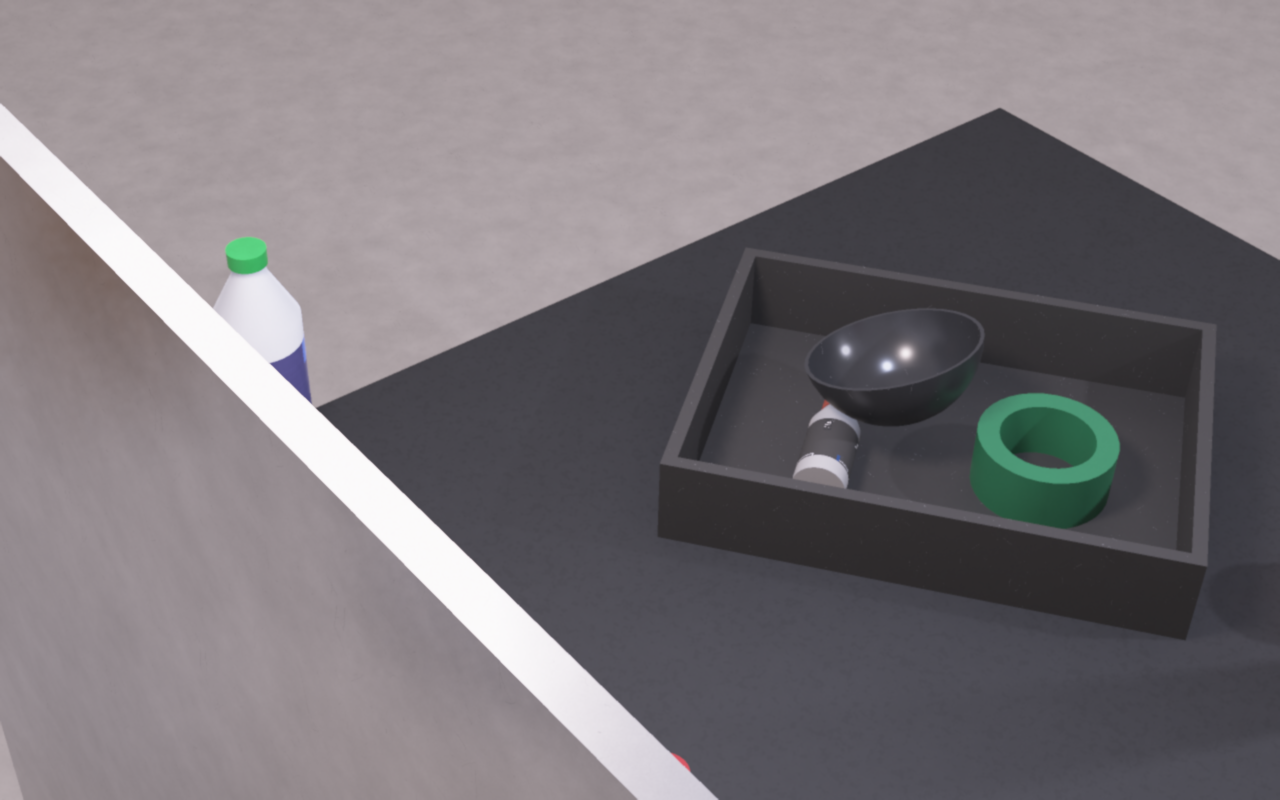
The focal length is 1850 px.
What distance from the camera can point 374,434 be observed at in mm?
1520

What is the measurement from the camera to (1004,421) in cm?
147.3

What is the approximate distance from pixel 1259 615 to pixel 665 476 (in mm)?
454

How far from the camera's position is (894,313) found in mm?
1529

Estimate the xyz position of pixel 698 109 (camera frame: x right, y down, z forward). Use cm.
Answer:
(11.6, -57.8, 368.1)

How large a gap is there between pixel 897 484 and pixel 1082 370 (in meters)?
0.222

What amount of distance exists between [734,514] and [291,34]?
276.1 centimetres

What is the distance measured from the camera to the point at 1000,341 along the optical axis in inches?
62.49

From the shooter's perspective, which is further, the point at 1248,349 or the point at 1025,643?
the point at 1248,349

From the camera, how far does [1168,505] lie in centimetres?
146.6

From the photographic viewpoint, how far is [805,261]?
1595 millimetres

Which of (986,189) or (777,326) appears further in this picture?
(986,189)

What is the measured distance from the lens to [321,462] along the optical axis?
27.83 inches

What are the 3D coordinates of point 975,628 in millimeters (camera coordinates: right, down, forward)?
(247, 168, 1360)

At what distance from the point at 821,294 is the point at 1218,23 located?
2.742 meters

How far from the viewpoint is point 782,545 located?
4.598 feet

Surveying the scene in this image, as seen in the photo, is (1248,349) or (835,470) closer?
(835,470)

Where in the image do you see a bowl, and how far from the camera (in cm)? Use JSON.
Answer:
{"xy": [895, 362], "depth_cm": 153.0}
